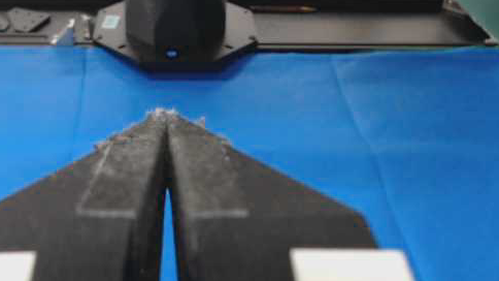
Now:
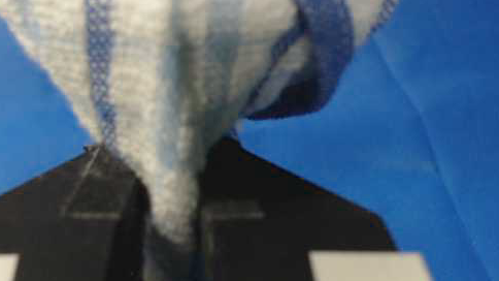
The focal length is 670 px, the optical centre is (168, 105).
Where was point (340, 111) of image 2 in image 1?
[325, 150]
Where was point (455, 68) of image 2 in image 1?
[404, 137]
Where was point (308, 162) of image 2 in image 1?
[300, 173]
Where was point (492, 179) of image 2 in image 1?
[417, 195]
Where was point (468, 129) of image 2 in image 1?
[407, 169]
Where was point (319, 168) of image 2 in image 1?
[306, 177]
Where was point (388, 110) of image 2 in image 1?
[356, 153]
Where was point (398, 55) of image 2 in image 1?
[368, 126]
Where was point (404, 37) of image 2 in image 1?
[373, 117]
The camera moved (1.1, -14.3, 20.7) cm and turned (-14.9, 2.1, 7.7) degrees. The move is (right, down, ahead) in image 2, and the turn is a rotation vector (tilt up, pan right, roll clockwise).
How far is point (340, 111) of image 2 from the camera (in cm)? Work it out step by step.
Match in image 1: (325, 150)
Lens distortion: small
Without the rotation = (325, 150) rotated by (14.9, -2.1, -7.7) degrees = (295, -45)
Parallax in y = -45 - 111 = -156 px
Pixels from centre = -45 - 105 = -150 px
Depth = (focal length · move down - pixels from centre · move ahead) / parallax = (670 · (-14.3) - (-150) · 20.7) / (-156) = (-9581 - (-3105)) / (-156) = -6476 / (-156) = 41.5 cm
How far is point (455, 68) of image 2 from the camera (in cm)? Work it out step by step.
Match in image 1: (404, 137)
Lens distortion: small
Without the rotation = (404, 137) rotated by (14.9, -2.1, -7.7) degrees = (373, -69)
Parallax in y = -69 - 68 = -137 px
Pixels from centre = -69 - 105 = -174 px
Depth = (focal length · move down - pixels from centre · move ahead) / parallax = (670 · (-14.3) - (-174) · 20.7) / (-137) = (-9581 - (-3601.8)) / (-137) = -5979.2 / (-137) = 43.6 cm
